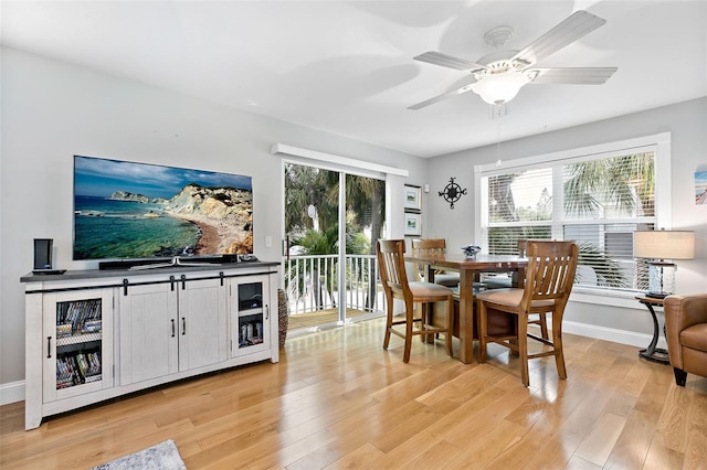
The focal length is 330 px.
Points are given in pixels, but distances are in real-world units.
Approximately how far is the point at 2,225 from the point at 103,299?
87 centimetres

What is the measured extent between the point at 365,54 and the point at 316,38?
0.38m

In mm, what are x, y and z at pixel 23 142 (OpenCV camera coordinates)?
(-2329, -652, 2320)

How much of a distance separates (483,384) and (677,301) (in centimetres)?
157

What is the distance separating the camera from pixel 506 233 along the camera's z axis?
4598 mm

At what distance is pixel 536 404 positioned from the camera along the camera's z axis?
217 centimetres

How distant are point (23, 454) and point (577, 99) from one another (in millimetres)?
4794

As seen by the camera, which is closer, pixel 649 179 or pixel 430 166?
pixel 649 179

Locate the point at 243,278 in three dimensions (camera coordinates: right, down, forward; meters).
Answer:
(-0.95, 0.38, 2.84)

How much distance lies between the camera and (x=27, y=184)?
2328mm

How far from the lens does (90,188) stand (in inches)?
96.9

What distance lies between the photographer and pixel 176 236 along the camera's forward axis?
283 centimetres

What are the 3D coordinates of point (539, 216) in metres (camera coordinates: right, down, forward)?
(2.41, -0.24, 4.26)

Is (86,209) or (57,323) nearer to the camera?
(57,323)

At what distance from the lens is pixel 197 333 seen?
2.57 metres

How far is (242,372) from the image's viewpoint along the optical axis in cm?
275

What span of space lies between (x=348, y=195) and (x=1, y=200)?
10.6 ft

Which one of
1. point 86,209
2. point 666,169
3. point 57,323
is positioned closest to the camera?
point 57,323

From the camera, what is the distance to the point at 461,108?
3336 millimetres

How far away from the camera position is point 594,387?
2404 mm

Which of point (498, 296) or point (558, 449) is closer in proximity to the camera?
point (558, 449)

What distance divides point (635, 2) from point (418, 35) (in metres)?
1.19

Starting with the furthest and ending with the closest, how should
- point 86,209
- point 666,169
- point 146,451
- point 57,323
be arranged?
1. point 666,169
2. point 86,209
3. point 57,323
4. point 146,451
